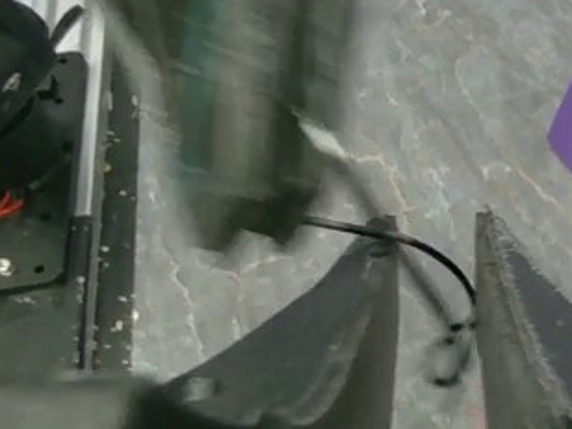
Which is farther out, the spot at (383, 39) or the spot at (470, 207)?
The spot at (383, 39).
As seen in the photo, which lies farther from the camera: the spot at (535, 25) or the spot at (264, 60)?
The spot at (535, 25).
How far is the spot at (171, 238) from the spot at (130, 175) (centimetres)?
6.5 cm.
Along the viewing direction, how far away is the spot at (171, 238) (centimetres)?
56.6 cm.
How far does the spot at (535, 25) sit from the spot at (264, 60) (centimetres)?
56.5 cm.
